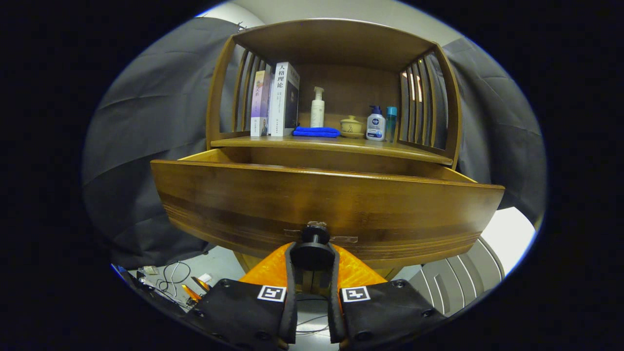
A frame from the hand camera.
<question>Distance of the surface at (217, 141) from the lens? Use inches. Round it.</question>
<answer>12 inches</answer>
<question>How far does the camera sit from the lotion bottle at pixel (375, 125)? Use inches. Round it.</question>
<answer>19 inches</answer>
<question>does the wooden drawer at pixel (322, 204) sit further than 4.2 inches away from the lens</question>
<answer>yes</answer>
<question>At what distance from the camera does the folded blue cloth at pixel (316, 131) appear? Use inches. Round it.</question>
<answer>18 inches</answer>
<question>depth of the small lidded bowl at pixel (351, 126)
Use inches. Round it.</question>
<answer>18 inches</answer>
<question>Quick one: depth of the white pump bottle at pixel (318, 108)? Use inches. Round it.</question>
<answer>19 inches</answer>
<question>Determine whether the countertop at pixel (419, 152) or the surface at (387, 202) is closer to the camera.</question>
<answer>the surface at (387, 202)</answer>
